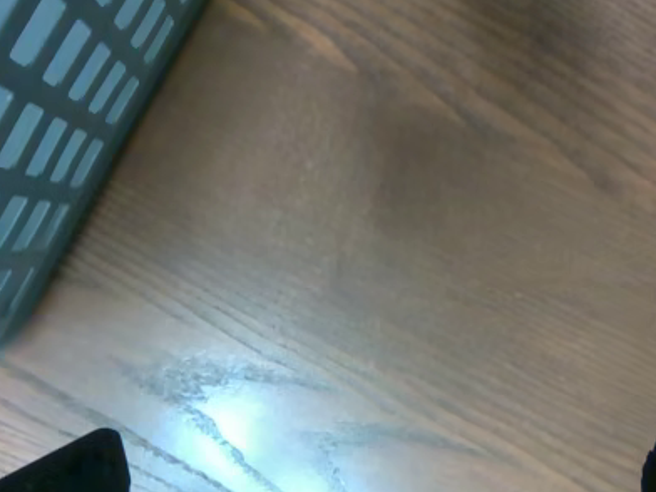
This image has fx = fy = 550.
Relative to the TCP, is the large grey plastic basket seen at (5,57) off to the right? no
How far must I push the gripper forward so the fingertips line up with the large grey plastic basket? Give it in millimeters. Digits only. 118
